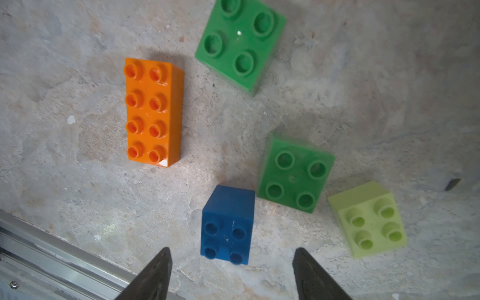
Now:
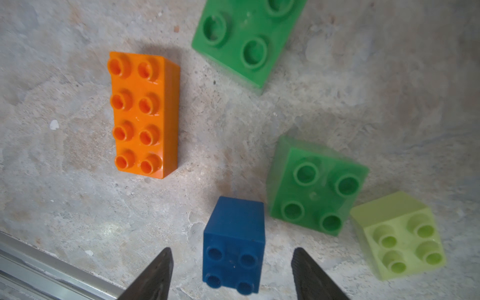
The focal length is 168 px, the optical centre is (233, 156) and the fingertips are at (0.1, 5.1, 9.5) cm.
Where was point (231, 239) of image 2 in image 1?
[225, 216]
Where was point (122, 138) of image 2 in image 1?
[134, 131]
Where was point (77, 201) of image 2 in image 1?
[89, 189]
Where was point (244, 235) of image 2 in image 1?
[236, 213]
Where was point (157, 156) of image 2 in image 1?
[163, 147]
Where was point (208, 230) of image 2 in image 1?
[206, 209]
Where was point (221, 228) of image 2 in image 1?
[217, 208]
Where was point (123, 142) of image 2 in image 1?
[135, 135]
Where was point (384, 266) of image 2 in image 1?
[355, 244]
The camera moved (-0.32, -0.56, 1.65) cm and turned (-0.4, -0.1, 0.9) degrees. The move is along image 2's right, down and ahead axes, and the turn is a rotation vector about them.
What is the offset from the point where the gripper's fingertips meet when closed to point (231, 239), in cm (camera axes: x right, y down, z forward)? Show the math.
In image 1: (225, 216)
Lens distortion: small
With the camera's turn undone = (225, 216) rotated by (0.4, 0.1, -0.9) degrees = (226, 215)
Shift in y = 215 − 239 = -24 px
Pixels from centre = 215 − 156 = 59 px
Depth = (focal length × move down − pixels from centre × move ahead) / shift = (168 × (-0.56) − 59 × 1.65) / (-24) = (-94.08 − 97.35) / (-24) = -191.43 / (-24) = 8.0 cm
Right of the camera ≈ -0.1 cm
Down from the camera ≈ 3.6 cm
Offset = (right, down, depth) − fingertips = (-0.1, 3.6, 8.0) − (0.1, 5.1, 9.5) = (-0.2, -1.5, -1.5) cm
Is that point where the fingertips would close? no
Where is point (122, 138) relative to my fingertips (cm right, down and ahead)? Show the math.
In image 1: (134, 131)
Lens distortion: small
With the camera's turn undone = (134, 131) rotated by (0.4, 0.1, -0.9) degrees = (134, 131)
Shift in x = 134 − 122 = 12 px
Pixels from centre = 134 − 233 = -99 px
Depth = (focal length × move right − pixels from centre × move ahead) / shift = (168 × (-0.32) − (-99) × 1.65) / 12 = (-53.76 − (-163.35)) / 12 = 109.59 / 12 = 9.1 cm
Right of the camera = (x − centre x) × depth / focal length = (122 − 233) × 9.1 / 168 = -6.0 cm
Down from the camera = (y − centre y) × depth / focal length = (138 − 156) × 9.1 / 168 = -1.0 cm
Offset = (right, down, depth) − fingertips = (-6.0, -1.0, 9.1) − (0.1, 5.1, 9.5) = (-6.1, -6.1, -0.4) cm
Is that point where the fingertips would close? no
